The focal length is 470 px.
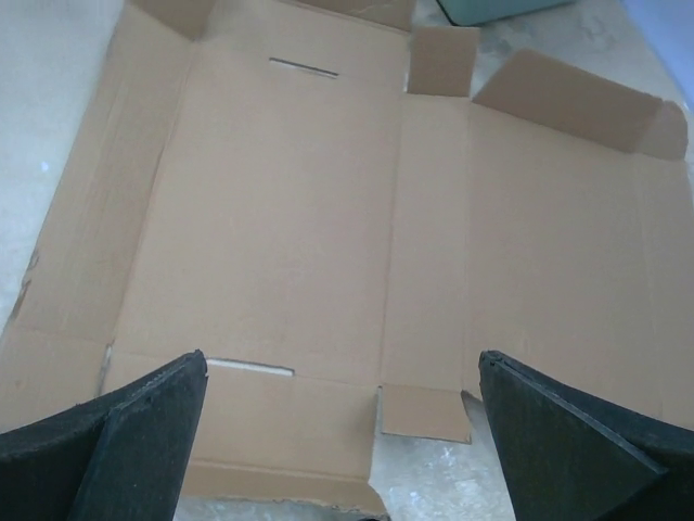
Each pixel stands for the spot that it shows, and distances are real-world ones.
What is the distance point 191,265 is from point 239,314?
0.049 metres

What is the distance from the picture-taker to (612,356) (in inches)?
14.95

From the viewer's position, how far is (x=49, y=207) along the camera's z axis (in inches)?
11.76

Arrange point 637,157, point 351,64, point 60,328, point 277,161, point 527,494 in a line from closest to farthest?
point 527,494, point 60,328, point 277,161, point 351,64, point 637,157

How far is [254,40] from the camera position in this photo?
408 mm

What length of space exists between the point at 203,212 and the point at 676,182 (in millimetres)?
449

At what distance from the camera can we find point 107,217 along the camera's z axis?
12.66 inches

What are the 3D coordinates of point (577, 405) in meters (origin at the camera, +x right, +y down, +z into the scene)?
(0.044, 0.028, 0.089)

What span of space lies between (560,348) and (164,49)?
15.55 inches

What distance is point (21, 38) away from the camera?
14.31 inches

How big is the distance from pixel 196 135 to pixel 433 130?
7.86 inches

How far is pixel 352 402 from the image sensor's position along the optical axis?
324 mm

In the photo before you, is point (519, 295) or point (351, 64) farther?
point (351, 64)

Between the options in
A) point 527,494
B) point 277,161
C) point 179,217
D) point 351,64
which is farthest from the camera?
point 351,64

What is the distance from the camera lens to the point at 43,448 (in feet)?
0.225

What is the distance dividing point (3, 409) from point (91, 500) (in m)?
0.237

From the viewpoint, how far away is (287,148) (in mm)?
379

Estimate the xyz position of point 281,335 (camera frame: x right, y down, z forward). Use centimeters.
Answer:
(-4.6, 5.3, 32.9)

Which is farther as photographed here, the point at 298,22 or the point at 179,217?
the point at 298,22

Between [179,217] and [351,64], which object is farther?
[351,64]

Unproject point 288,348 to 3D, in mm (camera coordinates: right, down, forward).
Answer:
(-40, 61, 327)

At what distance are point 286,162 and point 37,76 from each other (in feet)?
0.652

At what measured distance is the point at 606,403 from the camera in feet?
0.301
